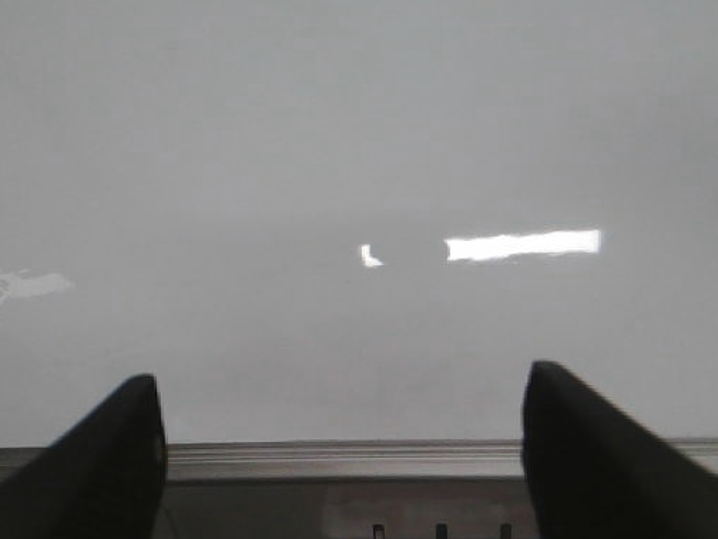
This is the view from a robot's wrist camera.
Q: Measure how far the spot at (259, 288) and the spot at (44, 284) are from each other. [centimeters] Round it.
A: approximately 11 cm
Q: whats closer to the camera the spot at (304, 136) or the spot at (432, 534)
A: the spot at (304, 136)
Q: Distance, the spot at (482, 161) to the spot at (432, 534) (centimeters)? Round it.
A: approximately 25 cm
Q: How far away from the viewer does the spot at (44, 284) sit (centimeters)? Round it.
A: approximately 37 cm
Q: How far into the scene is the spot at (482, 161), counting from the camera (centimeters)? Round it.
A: approximately 34 cm
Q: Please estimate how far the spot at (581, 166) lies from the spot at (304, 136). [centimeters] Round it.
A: approximately 14 cm
